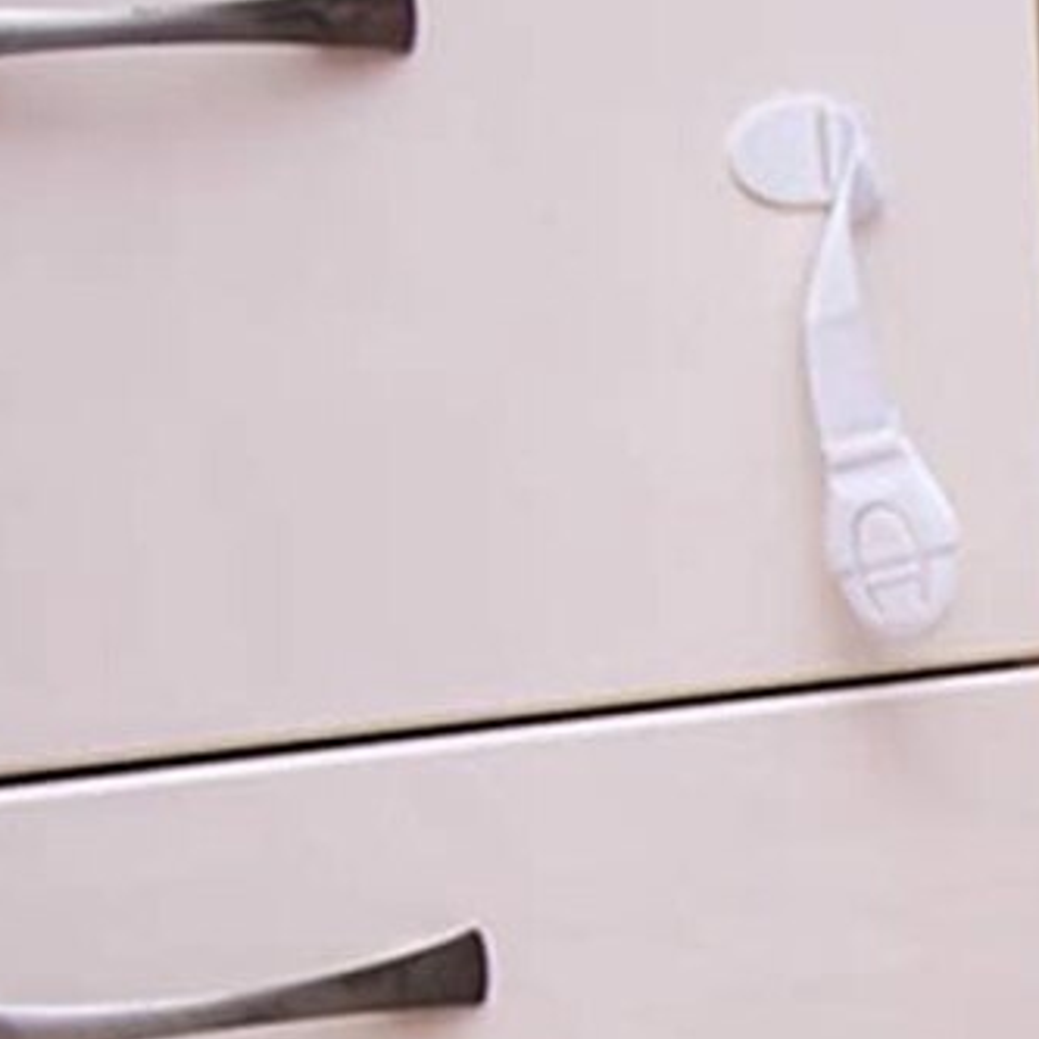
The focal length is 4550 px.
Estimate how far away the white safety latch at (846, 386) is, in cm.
141.1
